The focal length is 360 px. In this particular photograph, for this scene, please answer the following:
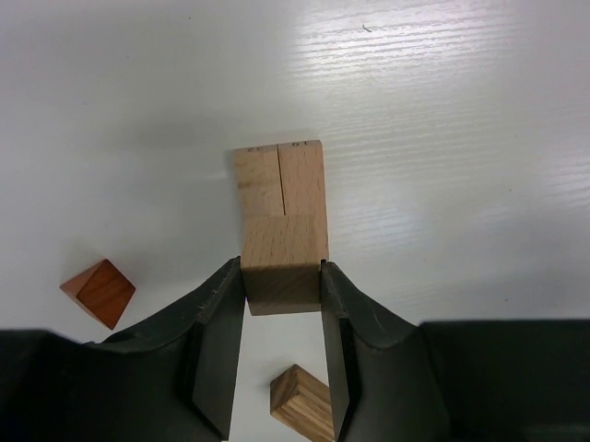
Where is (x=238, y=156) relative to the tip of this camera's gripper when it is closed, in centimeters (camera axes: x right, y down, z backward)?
(-2.7, -5.5, -5.1)

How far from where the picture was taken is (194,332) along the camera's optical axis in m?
0.074

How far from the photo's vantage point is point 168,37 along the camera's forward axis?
0.183 metres

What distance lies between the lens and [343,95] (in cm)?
20.1

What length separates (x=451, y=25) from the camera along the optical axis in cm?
18.9

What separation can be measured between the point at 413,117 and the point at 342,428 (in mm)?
175

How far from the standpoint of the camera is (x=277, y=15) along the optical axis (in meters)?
0.182

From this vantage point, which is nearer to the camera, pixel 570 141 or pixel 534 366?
pixel 534 366

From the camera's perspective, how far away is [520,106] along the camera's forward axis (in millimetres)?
209

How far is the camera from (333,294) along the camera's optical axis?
102 millimetres

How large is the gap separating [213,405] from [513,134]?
221mm

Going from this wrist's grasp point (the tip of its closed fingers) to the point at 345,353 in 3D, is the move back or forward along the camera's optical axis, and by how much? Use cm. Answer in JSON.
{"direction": "back", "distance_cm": 7.4}

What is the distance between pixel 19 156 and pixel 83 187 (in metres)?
0.036

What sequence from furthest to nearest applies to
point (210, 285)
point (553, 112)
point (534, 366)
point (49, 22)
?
point (553, 112)
point (49, 22)
point (210, 285)
point (534, 366)

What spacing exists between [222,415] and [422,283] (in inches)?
7.64

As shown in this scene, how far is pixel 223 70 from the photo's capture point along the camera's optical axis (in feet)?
0.628

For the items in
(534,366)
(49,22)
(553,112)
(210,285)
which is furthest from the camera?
(553,112)

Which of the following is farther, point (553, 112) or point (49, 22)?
point (553, 112)

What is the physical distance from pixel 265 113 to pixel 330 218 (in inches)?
3.01

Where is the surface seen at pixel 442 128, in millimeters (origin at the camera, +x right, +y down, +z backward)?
(85, -55, -212)

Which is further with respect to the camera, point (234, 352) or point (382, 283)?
point (382, 283)

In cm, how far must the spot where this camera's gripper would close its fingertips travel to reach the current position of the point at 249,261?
1.6

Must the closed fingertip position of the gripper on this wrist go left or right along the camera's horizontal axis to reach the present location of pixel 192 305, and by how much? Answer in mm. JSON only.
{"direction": "left", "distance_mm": 21}

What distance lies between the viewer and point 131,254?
23.4 cm

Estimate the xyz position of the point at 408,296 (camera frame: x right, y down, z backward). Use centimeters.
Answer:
(8.0, 5.5, -26.2)

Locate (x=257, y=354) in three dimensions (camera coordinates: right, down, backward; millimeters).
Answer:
(-31, 103, -277)
